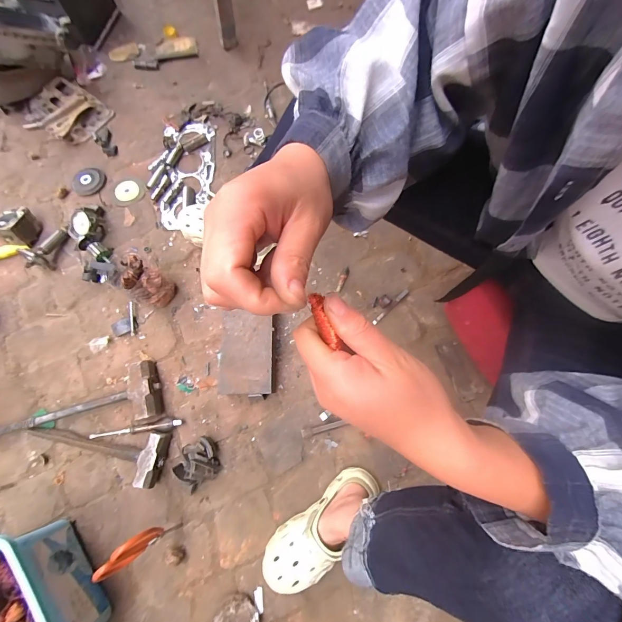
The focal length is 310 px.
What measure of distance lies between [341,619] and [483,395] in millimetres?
531

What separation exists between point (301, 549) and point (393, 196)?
0.64m

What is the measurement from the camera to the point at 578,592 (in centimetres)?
20.8

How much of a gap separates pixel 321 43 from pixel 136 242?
2.394ft

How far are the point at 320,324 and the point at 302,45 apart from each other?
0.790 feet

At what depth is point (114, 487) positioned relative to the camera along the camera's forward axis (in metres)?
0.67

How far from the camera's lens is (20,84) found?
80.3cm

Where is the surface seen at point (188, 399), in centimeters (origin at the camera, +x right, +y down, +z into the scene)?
(-28.5, 20.5, 71.5)

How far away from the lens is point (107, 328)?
753 millimetres

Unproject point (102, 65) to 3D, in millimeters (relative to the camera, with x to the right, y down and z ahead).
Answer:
(-598, -704, 882)

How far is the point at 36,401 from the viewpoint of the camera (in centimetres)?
71.9

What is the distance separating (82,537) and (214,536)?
0.28 m

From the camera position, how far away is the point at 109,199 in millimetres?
824

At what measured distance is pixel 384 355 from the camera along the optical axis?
18.9cm

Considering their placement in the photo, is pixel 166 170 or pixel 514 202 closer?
pixel 514 202

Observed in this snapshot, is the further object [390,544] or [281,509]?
[281,509]

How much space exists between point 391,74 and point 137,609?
96.1 cm

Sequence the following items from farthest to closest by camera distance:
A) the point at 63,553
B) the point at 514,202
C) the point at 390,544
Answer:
the point at 63,553
the point at 390,544
the point at 514,202

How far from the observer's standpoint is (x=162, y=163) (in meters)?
0.84

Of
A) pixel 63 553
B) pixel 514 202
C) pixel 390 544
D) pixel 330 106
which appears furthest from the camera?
pixel 63 553

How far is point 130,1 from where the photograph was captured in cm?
95.4

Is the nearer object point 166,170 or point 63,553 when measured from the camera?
point 63,553

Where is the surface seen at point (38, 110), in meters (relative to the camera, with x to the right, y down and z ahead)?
(-0.747, -0.550, 0.846)
